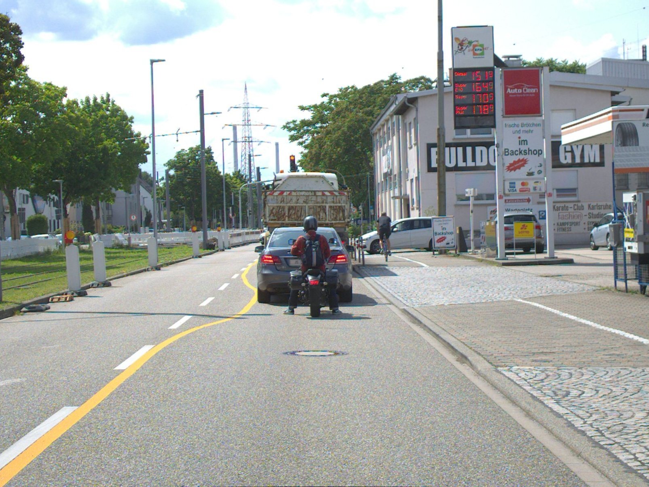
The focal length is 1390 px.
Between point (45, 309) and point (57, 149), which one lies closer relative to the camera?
point (45, 309)

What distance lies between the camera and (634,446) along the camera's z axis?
9089 millimetres

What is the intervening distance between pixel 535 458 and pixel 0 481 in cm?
337

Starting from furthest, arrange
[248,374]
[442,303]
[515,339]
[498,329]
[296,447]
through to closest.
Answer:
[442,303] → [498,329] → [515,339] → [248,374] → [296,447]

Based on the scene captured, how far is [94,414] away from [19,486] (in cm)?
301

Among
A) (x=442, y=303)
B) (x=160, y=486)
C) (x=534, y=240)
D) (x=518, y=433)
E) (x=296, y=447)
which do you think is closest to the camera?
(x=160, y=486)

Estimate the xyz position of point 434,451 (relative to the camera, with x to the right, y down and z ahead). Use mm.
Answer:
(727, 1370, 9205)

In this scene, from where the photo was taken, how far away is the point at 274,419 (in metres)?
10.7

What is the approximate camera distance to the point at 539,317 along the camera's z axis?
20897 millimetres

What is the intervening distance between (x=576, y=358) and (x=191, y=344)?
5.17 meters

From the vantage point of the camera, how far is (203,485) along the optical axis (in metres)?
8.03

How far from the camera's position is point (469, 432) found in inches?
398

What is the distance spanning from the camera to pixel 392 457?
897 centimetres

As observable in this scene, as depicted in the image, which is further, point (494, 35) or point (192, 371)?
point (494, 35)

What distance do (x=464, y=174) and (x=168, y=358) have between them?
53.0 m

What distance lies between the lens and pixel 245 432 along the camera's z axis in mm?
9982

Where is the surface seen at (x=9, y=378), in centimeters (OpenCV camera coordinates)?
(-317, 135, 1394)

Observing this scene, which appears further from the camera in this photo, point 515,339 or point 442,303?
point 442,303

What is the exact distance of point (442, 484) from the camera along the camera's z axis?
316 inches

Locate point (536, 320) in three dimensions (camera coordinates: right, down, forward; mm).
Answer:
(3056, 1099, 20011)

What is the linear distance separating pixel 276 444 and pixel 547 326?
10234mm

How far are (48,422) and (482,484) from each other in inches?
154

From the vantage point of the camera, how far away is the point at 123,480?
8.18 meters
